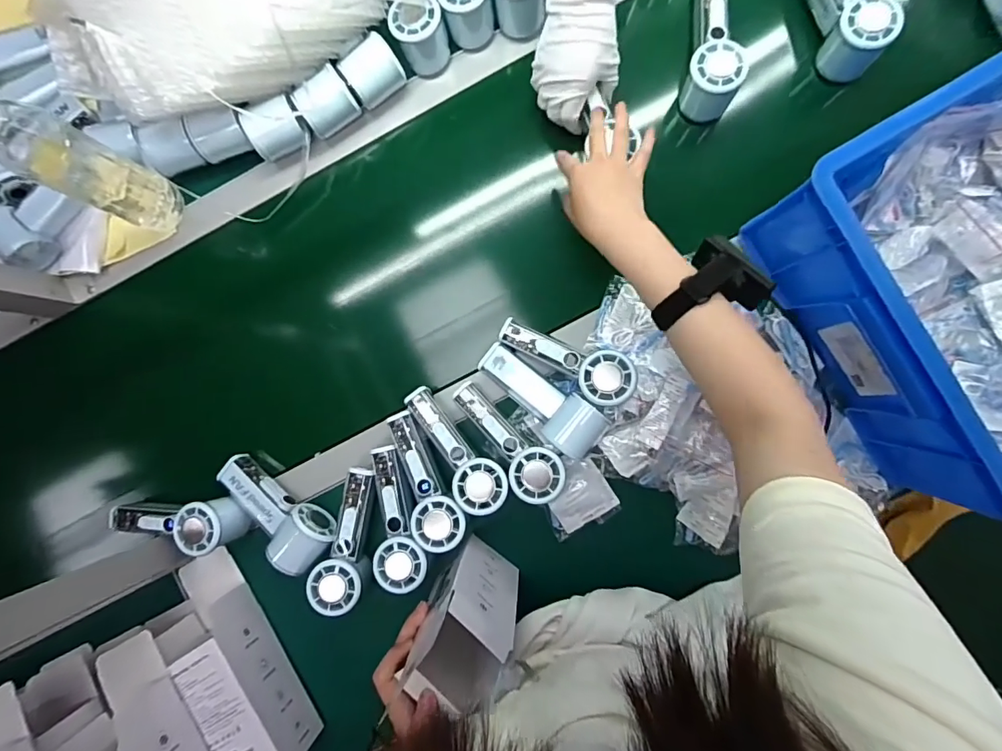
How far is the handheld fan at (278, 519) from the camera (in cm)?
54.8
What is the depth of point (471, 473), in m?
0.51
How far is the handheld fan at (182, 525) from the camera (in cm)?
55.3
